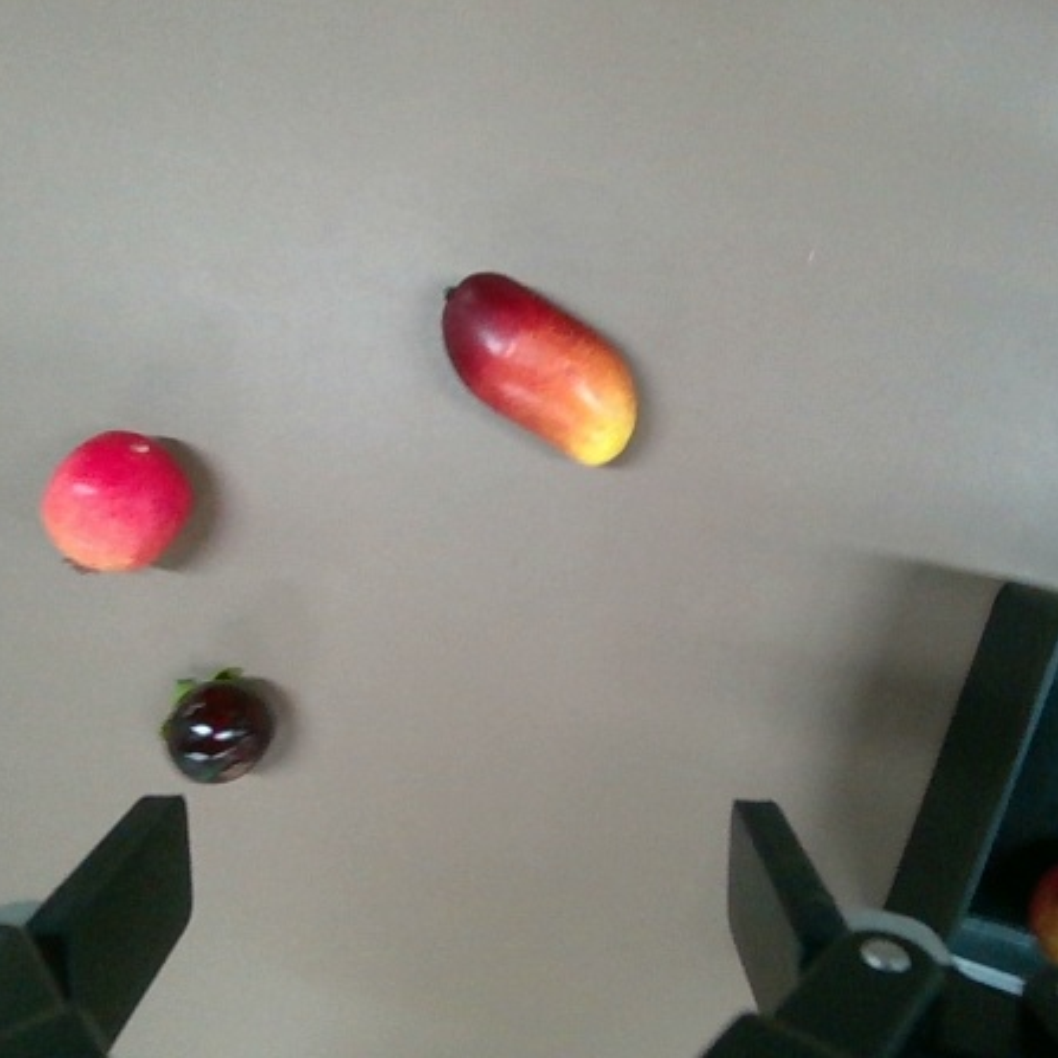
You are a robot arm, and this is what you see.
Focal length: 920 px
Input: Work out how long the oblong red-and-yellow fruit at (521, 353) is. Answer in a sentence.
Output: It's about 117 mm long.
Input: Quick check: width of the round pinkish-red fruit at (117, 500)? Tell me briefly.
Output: Something like 80 mm.
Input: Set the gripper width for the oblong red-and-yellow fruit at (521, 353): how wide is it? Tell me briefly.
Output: 60 mm, roughly.
